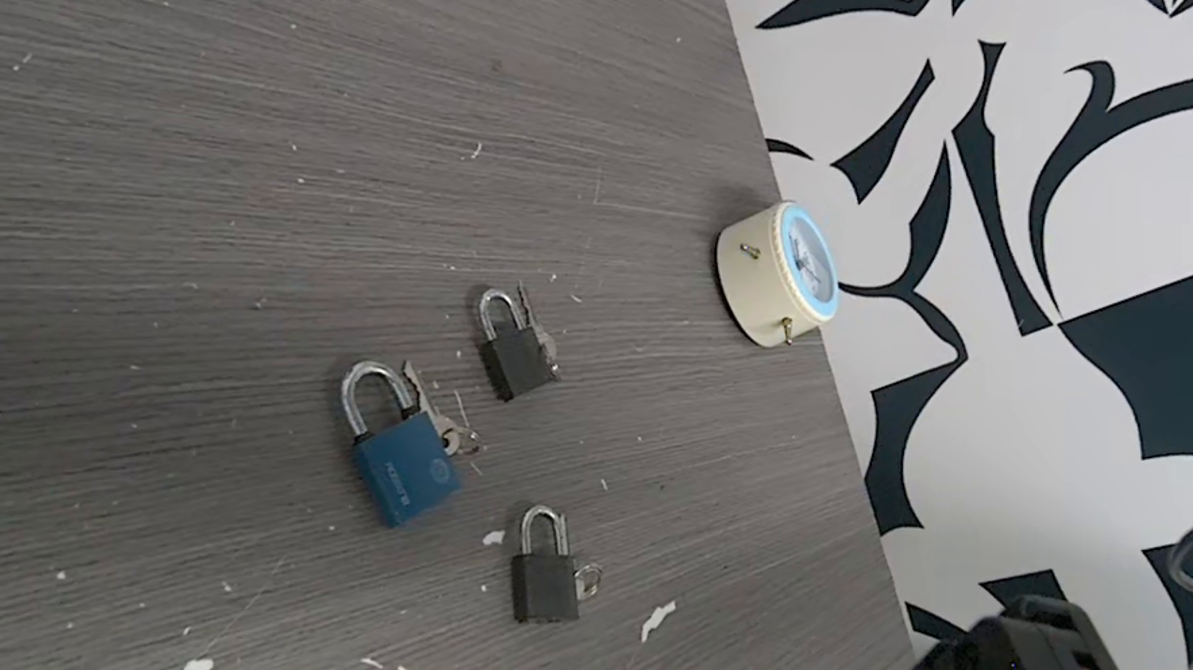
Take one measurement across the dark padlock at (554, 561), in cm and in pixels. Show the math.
True size ~ 5.0 cm
Edges: (554, 511), (554, 620)
Apparent size = 620 - 511 = 109 px
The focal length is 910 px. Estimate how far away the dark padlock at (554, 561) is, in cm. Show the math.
Distance from the camera = focal length * true size / apparent size = 910 * 5.0 / 109 = 41.7 cm
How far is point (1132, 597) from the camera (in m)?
0.658
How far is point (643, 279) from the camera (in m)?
0.556
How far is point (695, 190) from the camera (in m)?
0.639
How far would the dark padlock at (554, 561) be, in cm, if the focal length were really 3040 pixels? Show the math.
Distance from the camera = focal length * true size / apparent size = 3040 * 5.0 / 109 = 139.4 cm
